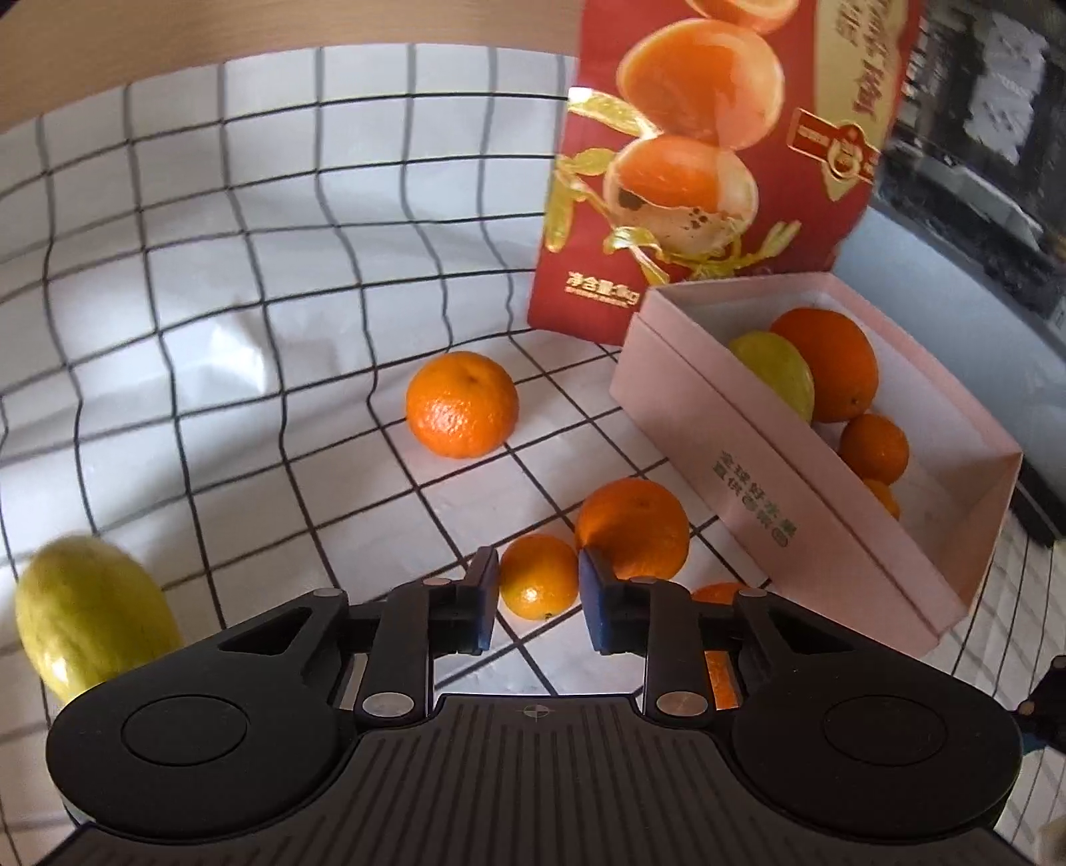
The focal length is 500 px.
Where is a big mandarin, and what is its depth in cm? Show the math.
Position in the image: (460, 398)
Edges: (406, 404), (518, 404)
Size in the image = 518 - 406 = 112 px
True size: about 4.7 cm
Distance from the camera = focal length * true size / size in the image = 500 * 4.7 / 112 = 21.0 cm
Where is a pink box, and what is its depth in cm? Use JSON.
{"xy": [831, 548], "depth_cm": 16.5}
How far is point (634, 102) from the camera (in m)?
0.199
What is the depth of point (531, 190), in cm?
28.1
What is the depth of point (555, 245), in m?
0.258
